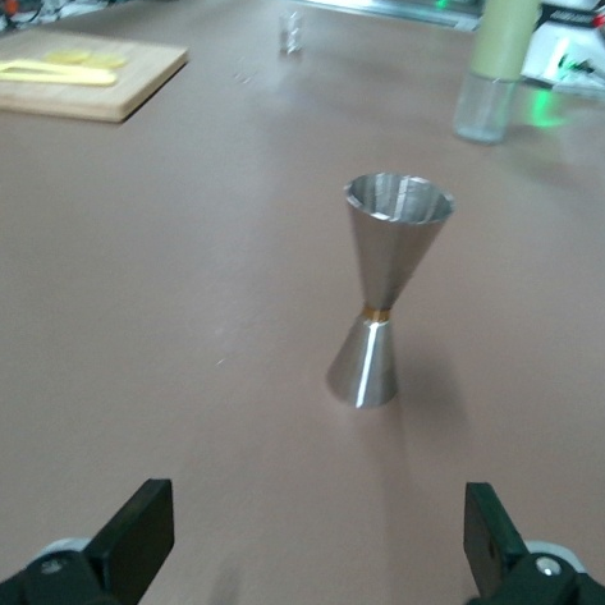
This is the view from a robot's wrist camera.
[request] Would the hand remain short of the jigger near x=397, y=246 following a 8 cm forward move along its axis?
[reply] no
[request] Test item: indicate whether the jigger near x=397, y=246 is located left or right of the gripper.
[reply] right
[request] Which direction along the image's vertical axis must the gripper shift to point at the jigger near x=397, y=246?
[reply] up
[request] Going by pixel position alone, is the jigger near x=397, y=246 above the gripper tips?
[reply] yes
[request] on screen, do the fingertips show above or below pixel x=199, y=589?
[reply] above
